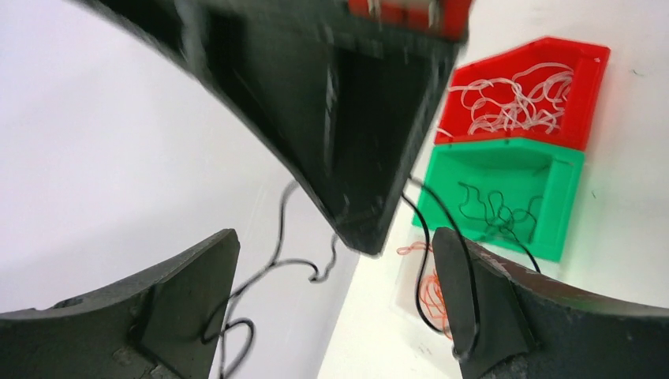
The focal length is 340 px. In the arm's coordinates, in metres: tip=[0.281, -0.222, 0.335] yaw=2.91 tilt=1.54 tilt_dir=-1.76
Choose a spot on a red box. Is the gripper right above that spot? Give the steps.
Red box: pixel (581, 55)
Going straight down, the gripper lands at: (666, 329)
Gap right in the image: about 0.073 m (as if seen from straight overhead; perspective puts the point's pixel left of the landing spot)
Gap up in the image: about 0.263 m
Image right, in the arm's axes = (cos(yaw), sin(yaw)) = (cos(2.91), sin(2.91)) = (-0.973, 0.230)
Image up, in the arm's axes = (-sin(yaw), cos(yaw)) = (-0.230, -0.973)
Move = gap right * image right + gap up * image up = 0.073 * (-0.973, 0.230) + 0.263 * (-0.230, -0.973) = (-0.132, -0.239) m
Target = tip + move = (0.281, -0.222) + (-0.132, -0.239) = (0.149, -0.461) m
Distance to move = sqrt((-0.132)^2 + (-0.239)^2) = 0.273 m
Lined up (within 0.02 m)? 0.273 >= 0.02, so no
